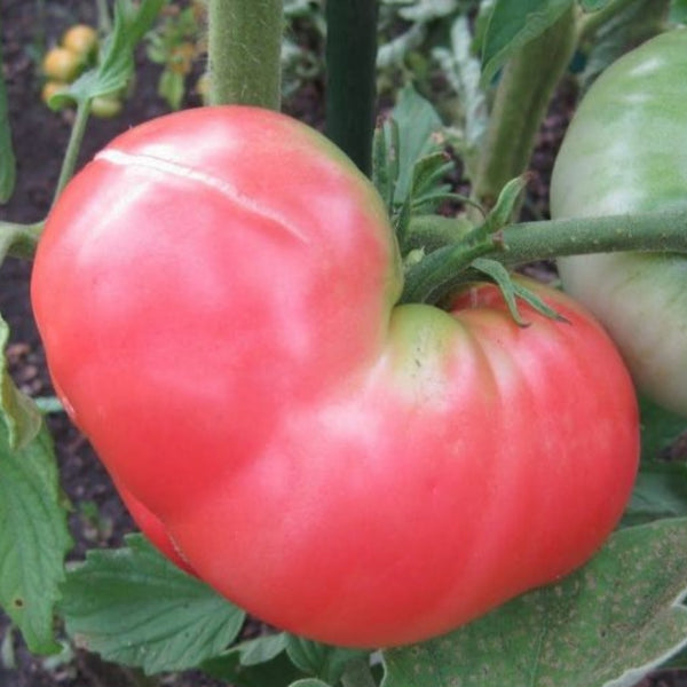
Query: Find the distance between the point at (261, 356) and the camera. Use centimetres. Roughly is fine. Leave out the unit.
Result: 35
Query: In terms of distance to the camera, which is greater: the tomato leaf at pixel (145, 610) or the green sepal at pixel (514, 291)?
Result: tomato leaf
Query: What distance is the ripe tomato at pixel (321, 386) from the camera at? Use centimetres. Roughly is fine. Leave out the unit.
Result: 36
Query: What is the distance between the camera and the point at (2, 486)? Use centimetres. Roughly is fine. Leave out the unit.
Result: 43
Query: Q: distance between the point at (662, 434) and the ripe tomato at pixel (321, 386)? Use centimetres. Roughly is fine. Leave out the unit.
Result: 19
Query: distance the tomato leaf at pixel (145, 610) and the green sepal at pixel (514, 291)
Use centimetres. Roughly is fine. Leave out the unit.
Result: 20
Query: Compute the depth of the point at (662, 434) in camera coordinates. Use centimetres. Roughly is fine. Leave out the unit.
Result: 52
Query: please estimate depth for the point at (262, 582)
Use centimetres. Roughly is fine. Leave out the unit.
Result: 37
